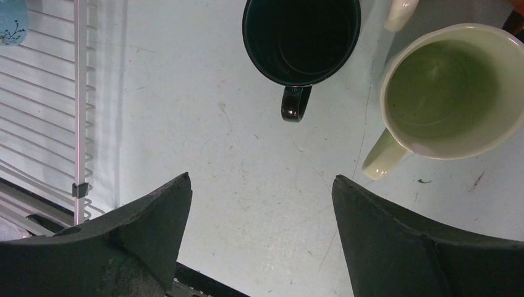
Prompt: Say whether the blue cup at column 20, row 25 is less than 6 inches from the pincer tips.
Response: No

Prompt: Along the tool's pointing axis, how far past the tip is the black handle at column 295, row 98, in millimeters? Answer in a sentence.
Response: Projected onto the approach axis, the distance from the fingertips to the black handle at column 295, row 98 comes to 92 millimeters.

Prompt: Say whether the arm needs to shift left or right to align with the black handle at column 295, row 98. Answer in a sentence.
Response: Horizontally, the black handle at column 295, row 98 is offset from the gripper to the right.

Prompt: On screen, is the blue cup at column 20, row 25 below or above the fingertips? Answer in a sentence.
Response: The blue cup at column 20, row 25 appears above the fingertips in the 2D image.

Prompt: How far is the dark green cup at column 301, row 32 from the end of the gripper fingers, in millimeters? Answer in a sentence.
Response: Distance from the claw tips to the dark green cup at column 301, row 32 is estimated at 185 millimeters.

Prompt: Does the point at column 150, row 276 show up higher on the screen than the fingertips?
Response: No.

